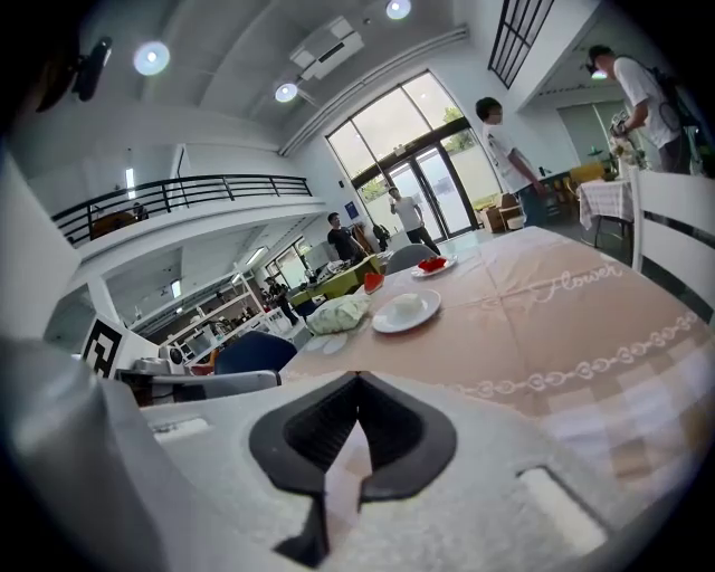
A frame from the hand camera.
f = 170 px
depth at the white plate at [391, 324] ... 0.33 m
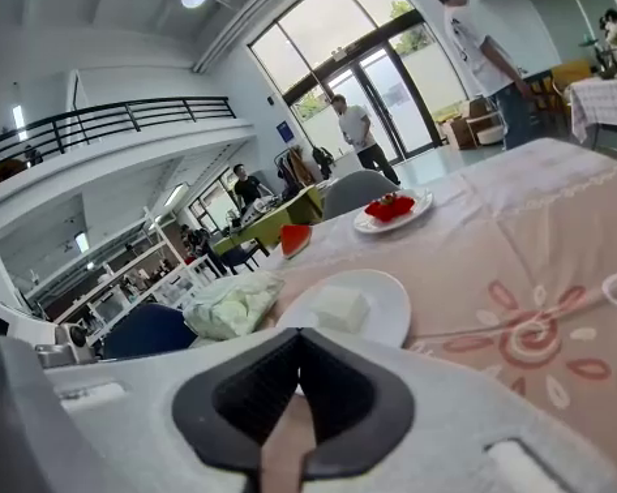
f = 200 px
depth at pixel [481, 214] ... 0.20 m
